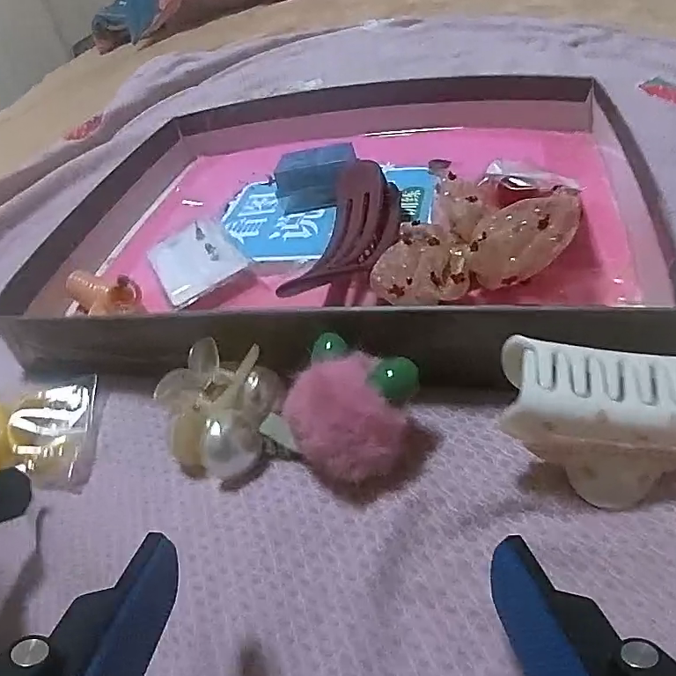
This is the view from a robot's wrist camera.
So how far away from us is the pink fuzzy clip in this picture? Approximately 151 millimeters
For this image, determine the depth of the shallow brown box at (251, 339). Approximately 185 millimeters
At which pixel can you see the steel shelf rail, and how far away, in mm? Steel shelf rail not visible
